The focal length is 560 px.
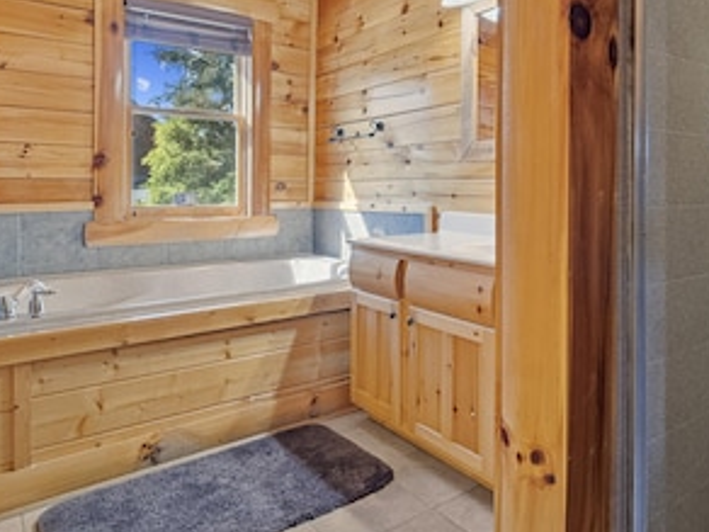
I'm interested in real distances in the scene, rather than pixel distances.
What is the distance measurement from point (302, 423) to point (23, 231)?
1.69 meters

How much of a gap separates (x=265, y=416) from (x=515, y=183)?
1901 mm

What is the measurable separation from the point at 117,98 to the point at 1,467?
1857 mm

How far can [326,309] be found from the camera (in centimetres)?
265

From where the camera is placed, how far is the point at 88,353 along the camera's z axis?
85.4 inches

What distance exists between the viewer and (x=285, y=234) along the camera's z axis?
3688mm

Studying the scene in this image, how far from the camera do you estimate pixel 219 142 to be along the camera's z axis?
3493 millimetres

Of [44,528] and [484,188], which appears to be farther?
[484,188]

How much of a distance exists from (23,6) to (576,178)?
3.04 meters

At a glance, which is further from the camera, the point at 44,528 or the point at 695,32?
the point at 44,528

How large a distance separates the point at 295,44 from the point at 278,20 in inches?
7.0

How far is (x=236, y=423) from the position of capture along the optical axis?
98.4 inches

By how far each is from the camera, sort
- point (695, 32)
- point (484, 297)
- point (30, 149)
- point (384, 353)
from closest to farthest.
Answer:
point (695, 32), point (484, 297), point (384, 353), point (30, 149)

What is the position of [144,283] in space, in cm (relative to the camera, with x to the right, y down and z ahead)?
(-107, 5, 320)

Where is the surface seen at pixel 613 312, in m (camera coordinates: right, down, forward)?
(0.46, 0.08, 0.95)

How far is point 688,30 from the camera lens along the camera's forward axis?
40.5 inches

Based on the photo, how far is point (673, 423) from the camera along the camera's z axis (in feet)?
3.71

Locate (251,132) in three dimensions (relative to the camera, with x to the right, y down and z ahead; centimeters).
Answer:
(-60, -85, 351)

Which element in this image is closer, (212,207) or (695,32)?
(695,32)

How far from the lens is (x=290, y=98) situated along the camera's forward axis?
3584 mm

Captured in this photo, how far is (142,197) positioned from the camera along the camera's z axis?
3.32m

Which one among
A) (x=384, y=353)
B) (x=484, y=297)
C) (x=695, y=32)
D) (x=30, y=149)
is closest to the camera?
(x=695, y=32)

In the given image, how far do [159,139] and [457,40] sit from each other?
5.94ft
